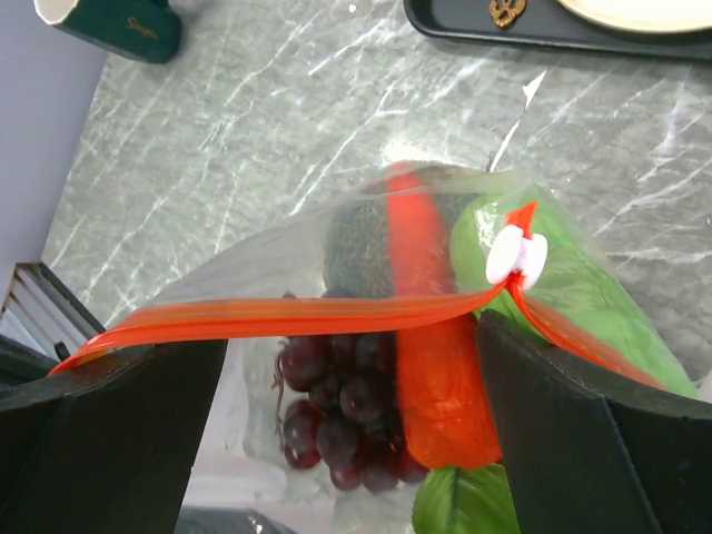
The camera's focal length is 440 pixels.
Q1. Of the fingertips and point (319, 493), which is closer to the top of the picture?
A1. The fingertips are closer to the top edge than point (319, 493).

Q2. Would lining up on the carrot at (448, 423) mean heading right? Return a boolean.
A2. true

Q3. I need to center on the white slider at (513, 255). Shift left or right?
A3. Right, no doubt.

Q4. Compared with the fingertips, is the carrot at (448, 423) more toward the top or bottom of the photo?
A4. The carrot at (448, 423) is nearer the bottom of the photo than the fingertips.

